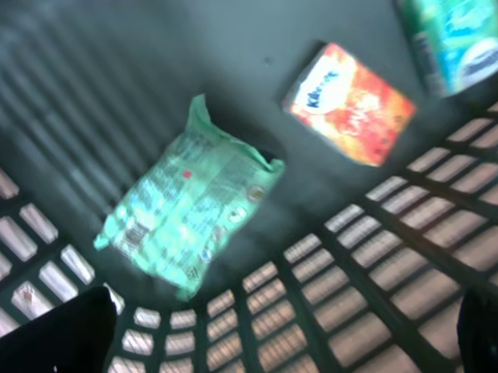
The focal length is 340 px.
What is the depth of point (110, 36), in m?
0.22
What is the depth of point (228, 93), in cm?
23.4
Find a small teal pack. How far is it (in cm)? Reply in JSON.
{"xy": [457, 30], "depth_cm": 21.5}
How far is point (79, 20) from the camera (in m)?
0.21
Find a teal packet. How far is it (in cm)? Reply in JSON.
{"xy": [191, 202], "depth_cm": 22.3}
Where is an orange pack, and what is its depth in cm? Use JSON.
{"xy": [343, 102], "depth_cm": 21.9}
